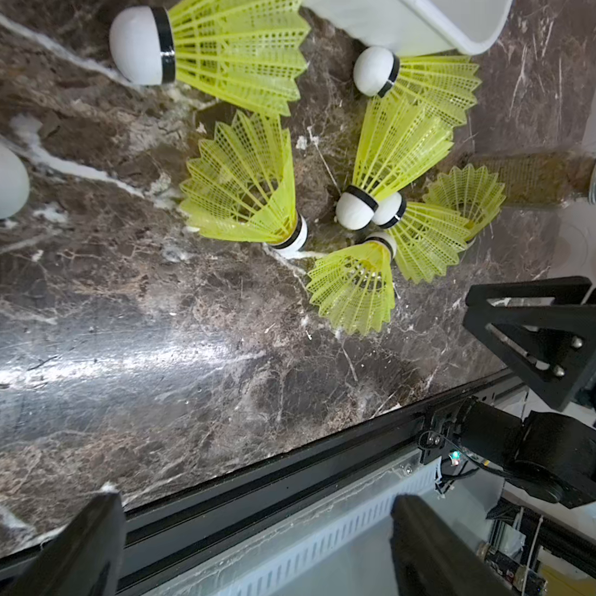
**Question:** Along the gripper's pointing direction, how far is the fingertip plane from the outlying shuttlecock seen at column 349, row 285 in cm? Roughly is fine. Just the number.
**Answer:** 18

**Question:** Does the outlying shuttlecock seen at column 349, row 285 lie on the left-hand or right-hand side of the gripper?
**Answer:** right

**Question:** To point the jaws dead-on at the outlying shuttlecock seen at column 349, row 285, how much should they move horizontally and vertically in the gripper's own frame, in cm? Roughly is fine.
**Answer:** right by 7, down by 2

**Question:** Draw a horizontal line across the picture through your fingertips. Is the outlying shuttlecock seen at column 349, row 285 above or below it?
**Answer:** above

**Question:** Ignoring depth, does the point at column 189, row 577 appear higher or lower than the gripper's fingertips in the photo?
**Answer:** lower

